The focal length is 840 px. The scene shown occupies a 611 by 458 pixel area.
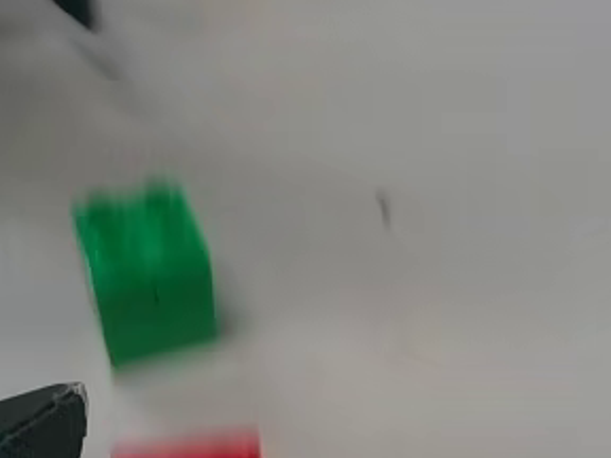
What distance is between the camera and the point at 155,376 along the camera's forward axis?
22.5 cm

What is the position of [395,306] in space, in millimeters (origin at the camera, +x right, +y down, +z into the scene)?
(26, 23, 245)

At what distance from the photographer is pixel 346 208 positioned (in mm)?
279

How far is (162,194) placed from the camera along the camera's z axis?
0.23 meters

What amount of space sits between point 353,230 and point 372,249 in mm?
11

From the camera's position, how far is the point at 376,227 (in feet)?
0.89

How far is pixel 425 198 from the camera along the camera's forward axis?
11.15 inches

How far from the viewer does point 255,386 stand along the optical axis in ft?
0.73

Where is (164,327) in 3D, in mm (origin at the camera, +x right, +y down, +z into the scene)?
(-38, 26, 222)

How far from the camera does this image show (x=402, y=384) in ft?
0.73

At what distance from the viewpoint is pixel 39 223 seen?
27.2cm

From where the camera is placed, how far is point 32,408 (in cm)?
8.4

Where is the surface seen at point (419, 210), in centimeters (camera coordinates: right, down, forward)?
(3.7, -0.6, 27.8)
